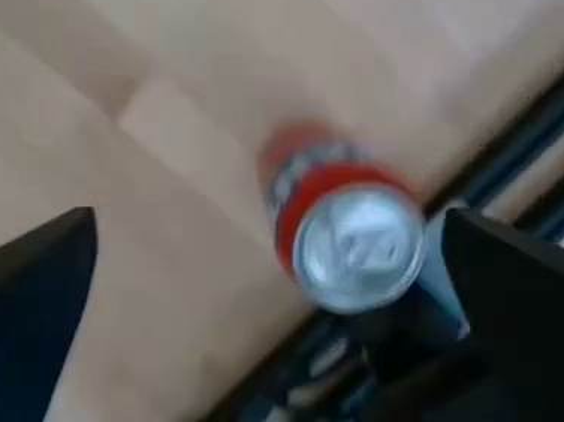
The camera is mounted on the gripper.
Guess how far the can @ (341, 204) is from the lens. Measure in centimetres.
19.8 centimetres
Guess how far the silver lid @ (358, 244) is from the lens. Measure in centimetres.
20.1 centimetres
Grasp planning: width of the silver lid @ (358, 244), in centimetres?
5.5 centimetres
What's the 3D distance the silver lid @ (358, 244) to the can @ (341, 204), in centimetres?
1.9 centimetres
